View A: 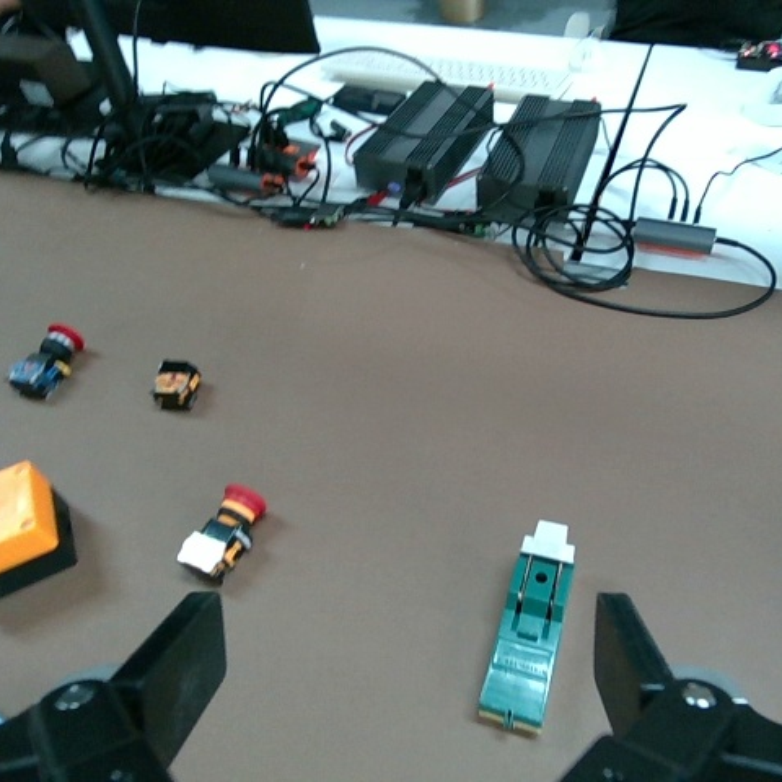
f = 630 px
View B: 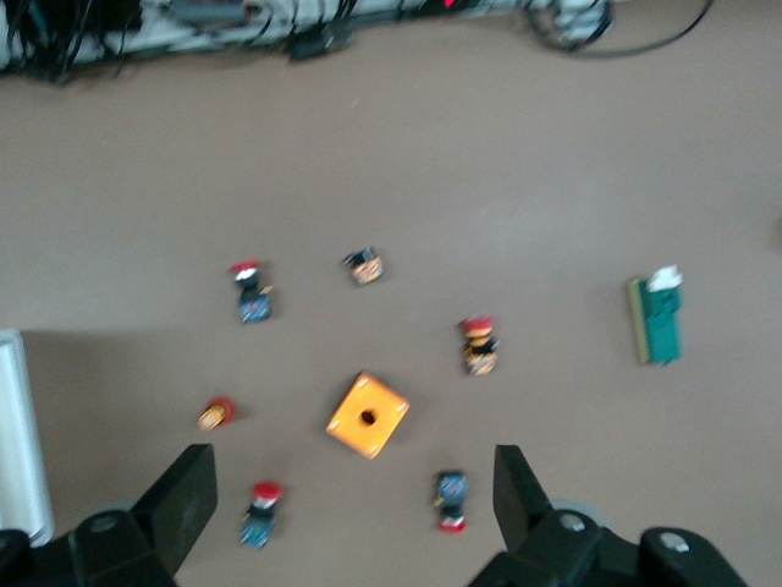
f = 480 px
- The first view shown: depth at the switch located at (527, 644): 17 inches
